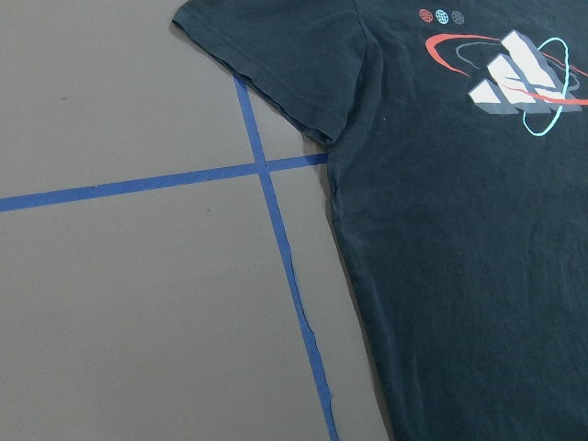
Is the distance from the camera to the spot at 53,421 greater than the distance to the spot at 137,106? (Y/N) N
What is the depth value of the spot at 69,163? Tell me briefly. Somewhere near 0.319 meters.
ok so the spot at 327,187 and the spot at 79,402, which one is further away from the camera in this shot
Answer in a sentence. The spot at 327,187 is more distant.
